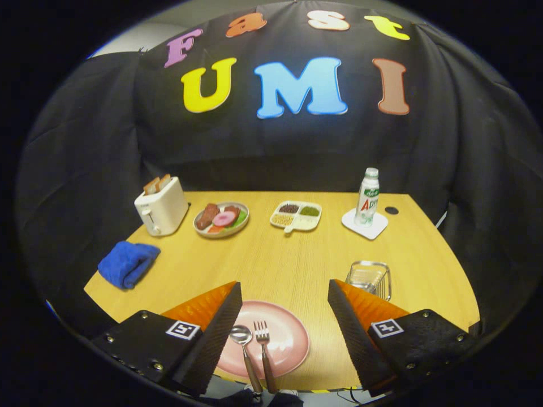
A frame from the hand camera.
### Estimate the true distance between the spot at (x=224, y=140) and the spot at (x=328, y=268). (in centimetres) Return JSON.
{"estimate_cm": 70.9}

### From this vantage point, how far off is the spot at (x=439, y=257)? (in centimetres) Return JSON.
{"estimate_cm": 32.9}

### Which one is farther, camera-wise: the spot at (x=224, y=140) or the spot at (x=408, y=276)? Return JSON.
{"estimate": "spot at (x=224, y=140)"}

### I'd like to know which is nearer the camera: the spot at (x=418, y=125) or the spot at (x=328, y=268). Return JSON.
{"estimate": "spot at (x=328, y=268)"}

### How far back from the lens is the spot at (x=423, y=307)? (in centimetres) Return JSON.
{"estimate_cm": 21.3}

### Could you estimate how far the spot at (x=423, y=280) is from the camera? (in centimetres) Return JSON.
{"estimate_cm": 28.1}

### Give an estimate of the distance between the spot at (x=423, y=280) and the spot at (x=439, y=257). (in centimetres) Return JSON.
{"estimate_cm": 13.0}

